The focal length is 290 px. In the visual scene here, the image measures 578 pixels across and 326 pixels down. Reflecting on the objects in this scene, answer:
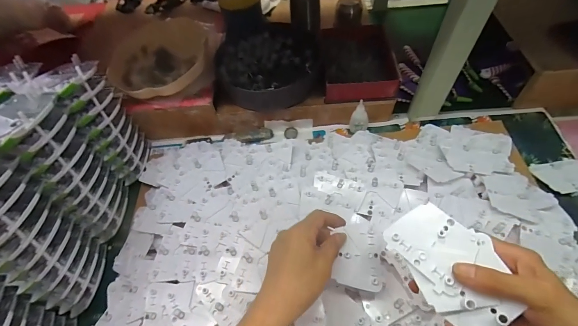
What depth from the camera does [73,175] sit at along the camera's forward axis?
0.41 metres

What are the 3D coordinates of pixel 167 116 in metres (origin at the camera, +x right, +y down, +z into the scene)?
(-0.237, -0.090, 0.557)

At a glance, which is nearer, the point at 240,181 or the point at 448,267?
the point at 448,267

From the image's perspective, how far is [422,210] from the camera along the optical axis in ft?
1.01

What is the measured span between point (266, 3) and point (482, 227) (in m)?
0.68

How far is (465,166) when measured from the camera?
1.499ft

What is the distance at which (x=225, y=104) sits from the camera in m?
0.56

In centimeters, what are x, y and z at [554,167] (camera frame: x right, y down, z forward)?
(45.4, 0.8, 48.9)

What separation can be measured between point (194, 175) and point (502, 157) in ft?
1.70

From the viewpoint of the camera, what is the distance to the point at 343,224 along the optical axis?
0.38 m

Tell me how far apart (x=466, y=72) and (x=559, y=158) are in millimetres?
234

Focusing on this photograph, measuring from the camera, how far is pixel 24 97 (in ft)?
1.29

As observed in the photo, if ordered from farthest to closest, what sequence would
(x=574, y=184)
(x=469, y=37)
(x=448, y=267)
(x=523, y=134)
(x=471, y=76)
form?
(x=471, y=76), (x=523, y=134), (x=574, y=184), (x=469, y=37), (x=448, y=267)

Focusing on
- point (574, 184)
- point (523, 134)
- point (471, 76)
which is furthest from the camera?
point (471, 76)

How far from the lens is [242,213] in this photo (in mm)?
443

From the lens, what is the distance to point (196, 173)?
1.630 feet

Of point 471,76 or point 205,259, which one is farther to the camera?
point 471,76

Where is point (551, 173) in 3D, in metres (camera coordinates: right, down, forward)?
(0.439, 0.018, 0.480)

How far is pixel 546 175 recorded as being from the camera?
1.572 feet

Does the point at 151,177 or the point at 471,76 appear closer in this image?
the point at 151,177

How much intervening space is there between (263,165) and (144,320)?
0.28 meters

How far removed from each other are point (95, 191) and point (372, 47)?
566 mm

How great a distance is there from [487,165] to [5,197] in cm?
65.2
